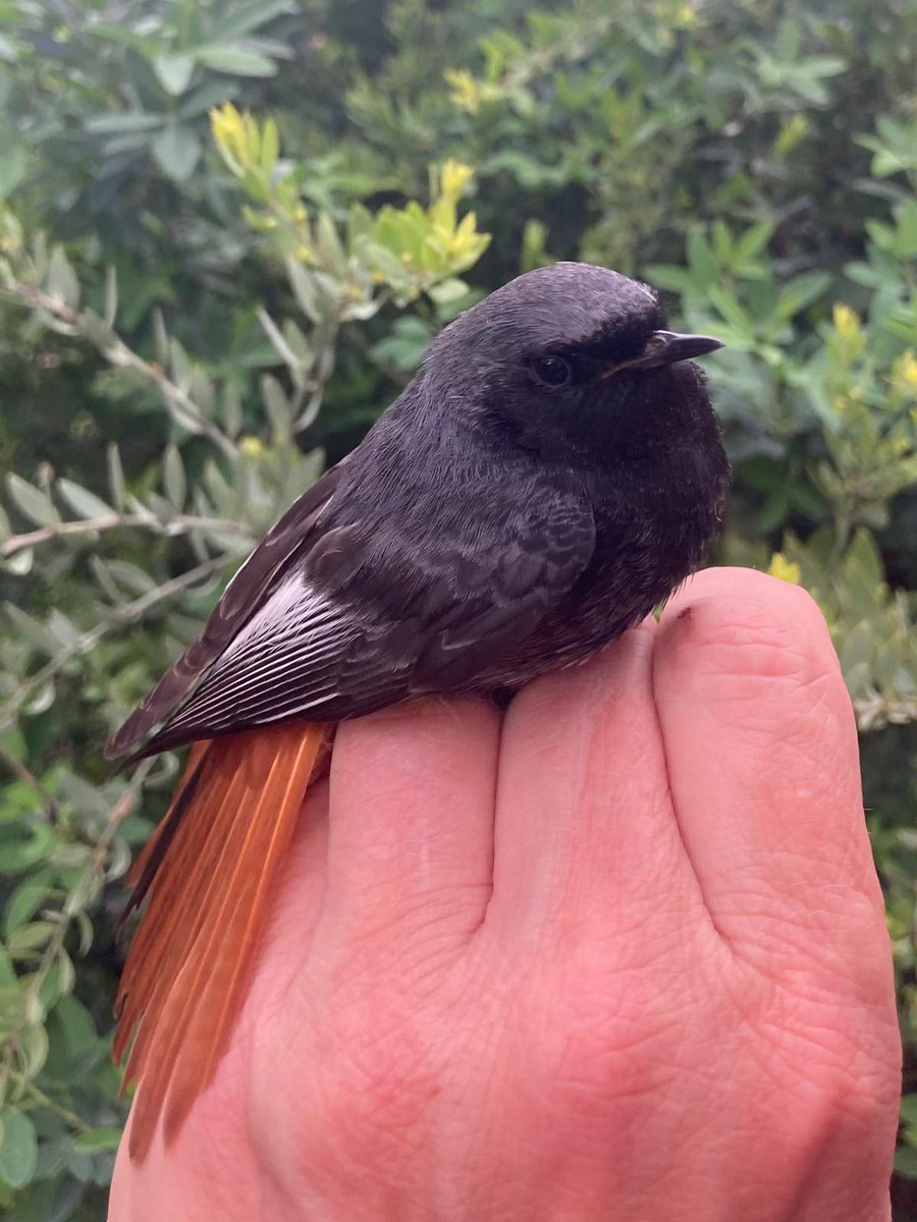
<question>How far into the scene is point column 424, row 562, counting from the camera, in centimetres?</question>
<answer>In camera coordinates, point column 424, row 562 has a depth of 17.6 centimetres.</answer>
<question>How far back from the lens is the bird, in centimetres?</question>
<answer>From the look of it, the bird is 17.5 centimetres from the camera.</answer>
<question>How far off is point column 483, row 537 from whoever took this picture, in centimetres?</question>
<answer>Point column 483, row 537 is at a depth of 17.3 centimetres.</answer>
